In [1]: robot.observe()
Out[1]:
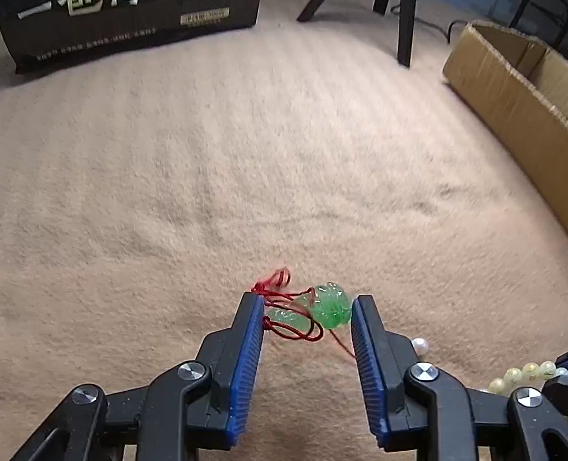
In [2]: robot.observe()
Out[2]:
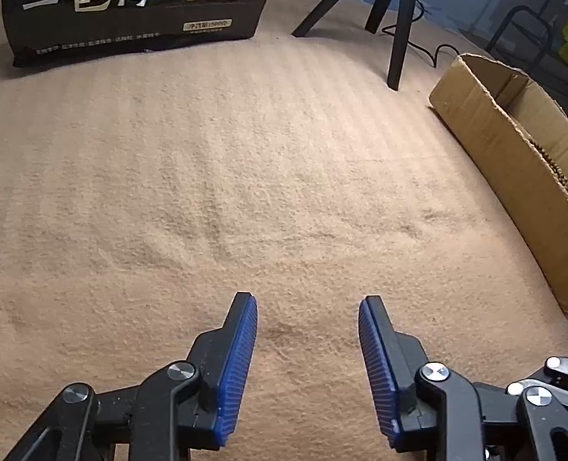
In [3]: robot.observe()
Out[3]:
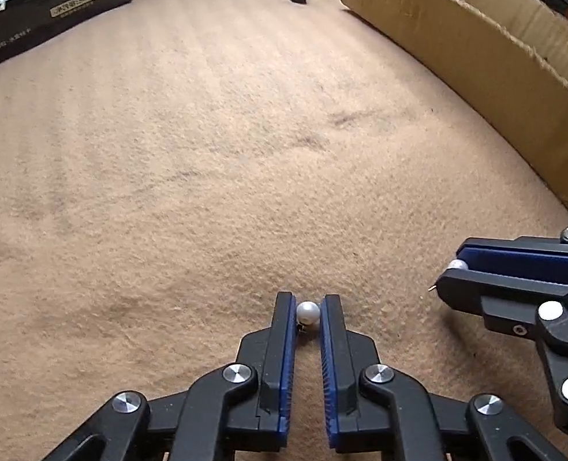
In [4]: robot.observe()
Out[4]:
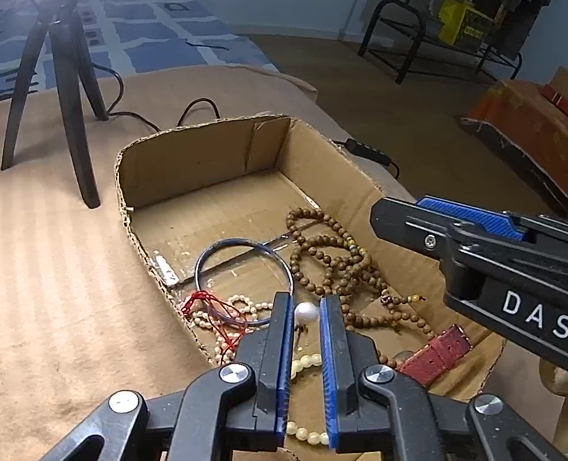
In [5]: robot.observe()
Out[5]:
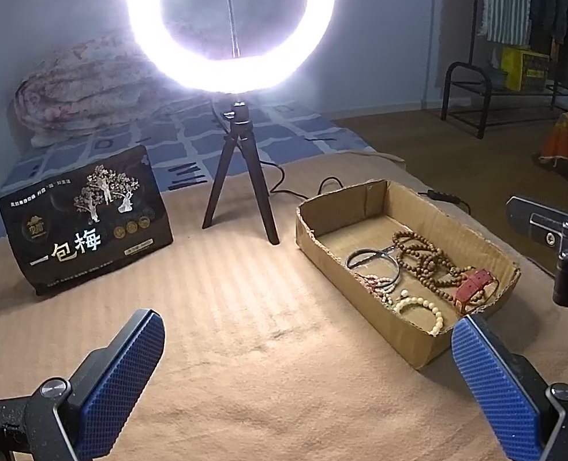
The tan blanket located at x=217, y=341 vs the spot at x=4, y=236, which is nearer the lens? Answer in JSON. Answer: {"answer": "tan blanket located at x=217, y=341"}
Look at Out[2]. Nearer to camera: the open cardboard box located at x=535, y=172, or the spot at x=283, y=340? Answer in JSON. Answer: {"answer": "spot at x=283, y=340"}
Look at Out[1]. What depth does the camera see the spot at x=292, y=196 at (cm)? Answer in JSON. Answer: {"answer_cm": 19.4}
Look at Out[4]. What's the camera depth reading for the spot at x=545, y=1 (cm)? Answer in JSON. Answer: {"answer_cm": 144.1}
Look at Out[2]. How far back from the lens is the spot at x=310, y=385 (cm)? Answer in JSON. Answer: {"answer_cm": 15.8}
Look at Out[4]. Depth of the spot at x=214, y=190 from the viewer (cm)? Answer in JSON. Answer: {"answer_cm": 30.4}
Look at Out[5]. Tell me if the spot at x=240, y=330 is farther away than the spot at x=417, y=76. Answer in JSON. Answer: {"answer": false}
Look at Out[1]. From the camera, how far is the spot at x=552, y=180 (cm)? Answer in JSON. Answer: {"answer_cm": 21.0}
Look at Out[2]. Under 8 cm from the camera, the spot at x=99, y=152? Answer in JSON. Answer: {"answer": false}
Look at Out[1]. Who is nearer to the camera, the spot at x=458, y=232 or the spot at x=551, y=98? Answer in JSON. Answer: {"answer": "spot at x=458, y=232"}
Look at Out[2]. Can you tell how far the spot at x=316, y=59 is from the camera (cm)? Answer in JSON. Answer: {"answer_cm": 32.4}
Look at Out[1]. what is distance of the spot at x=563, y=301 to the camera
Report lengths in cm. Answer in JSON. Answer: {"answer_cm": 17.8}
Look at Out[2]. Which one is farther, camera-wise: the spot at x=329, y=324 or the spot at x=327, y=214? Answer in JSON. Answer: {"answer": "spot at x=327, y=214"}
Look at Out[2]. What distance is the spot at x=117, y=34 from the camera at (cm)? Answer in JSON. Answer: {"answer_cm": 23.8}
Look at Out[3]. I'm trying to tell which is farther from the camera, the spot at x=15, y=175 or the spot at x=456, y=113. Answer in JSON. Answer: {"answer": "spot at x=456, y=113"}
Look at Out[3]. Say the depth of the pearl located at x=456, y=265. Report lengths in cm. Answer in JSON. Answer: {"answer_cm": 12.8}
